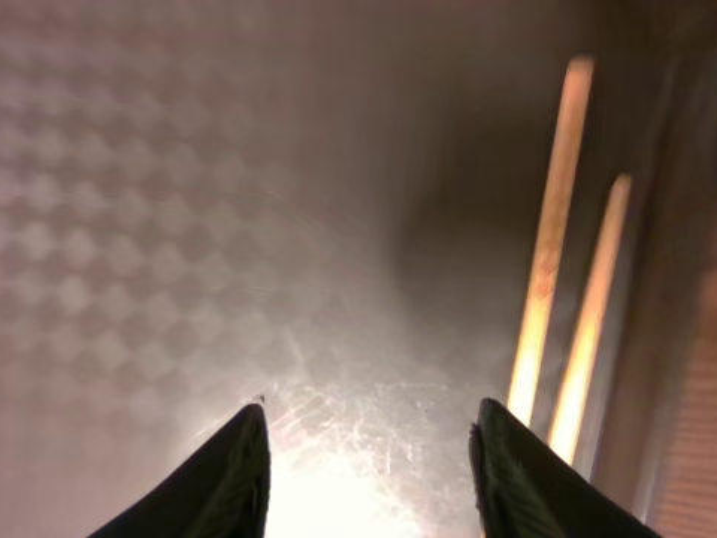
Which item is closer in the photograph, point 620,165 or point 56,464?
point 620,165

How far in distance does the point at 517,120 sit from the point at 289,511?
0.157 meters

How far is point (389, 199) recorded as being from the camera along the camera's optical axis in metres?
0.166

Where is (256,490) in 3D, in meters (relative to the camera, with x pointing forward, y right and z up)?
(0.086, -0.018, -0.039)

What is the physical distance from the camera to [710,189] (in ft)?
0.502

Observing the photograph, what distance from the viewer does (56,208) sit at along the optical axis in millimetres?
181

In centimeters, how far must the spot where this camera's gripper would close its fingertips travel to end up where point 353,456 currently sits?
8.1

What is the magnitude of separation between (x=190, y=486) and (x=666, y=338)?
6.05 inches

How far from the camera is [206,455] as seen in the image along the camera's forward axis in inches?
2.83

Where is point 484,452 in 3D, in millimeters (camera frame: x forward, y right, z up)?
(87, 23, -33)

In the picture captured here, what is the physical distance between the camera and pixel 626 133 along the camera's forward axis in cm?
15.5

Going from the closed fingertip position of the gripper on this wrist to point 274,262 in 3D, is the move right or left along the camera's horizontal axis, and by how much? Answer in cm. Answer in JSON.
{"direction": "left", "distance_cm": 3.0}

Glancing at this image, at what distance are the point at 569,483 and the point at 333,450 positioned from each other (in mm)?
119

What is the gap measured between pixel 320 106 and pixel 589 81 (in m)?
0.089

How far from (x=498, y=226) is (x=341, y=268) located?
0.055m

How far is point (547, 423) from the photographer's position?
0.159 meters

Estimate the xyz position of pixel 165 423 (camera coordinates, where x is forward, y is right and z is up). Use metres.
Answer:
(0.178, -0.071, -0.057)

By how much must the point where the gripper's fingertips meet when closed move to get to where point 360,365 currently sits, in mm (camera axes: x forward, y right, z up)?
(74, 0, 1)

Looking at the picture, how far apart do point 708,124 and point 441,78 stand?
0.285ft

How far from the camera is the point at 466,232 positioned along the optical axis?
0.534 ft

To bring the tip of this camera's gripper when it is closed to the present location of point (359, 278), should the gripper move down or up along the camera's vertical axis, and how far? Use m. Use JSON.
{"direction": "up", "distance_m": 0.031}

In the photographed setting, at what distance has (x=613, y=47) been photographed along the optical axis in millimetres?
155

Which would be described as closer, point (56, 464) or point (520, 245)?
point (520, 245)

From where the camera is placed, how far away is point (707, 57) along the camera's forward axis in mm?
152
